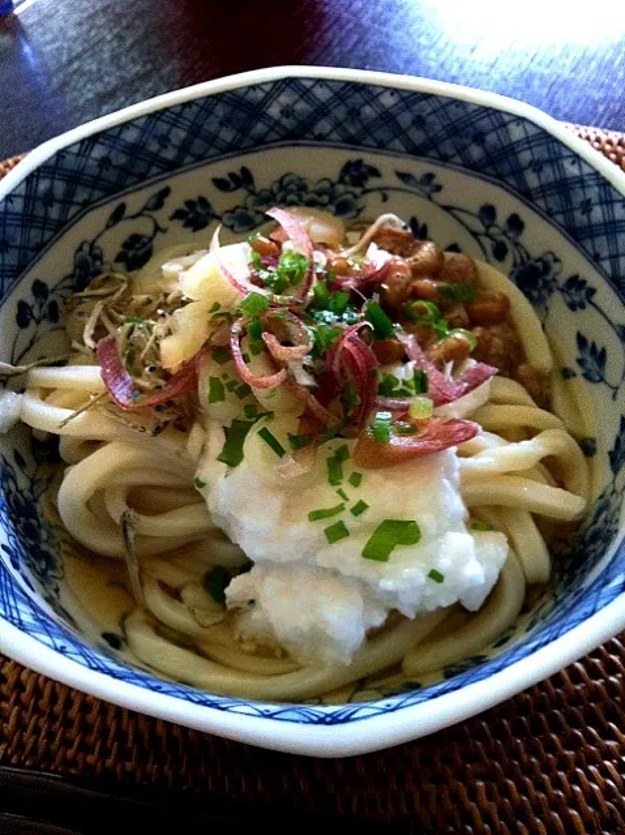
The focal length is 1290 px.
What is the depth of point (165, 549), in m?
0.33
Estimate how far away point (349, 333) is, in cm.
30.6
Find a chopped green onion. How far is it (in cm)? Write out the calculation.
Position in the image: (390, 539)
Endpoints: (363, 553), (418, 525)
Size in the image = sqrt((418 - 363)^2 + (553 - 525)^2) = 62 px
Real size: about 1.4 cm
Distance = focal length * real size / size in the image = 1290 * 1.4 / 62 = 29.1 cm
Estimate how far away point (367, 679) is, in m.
0.31
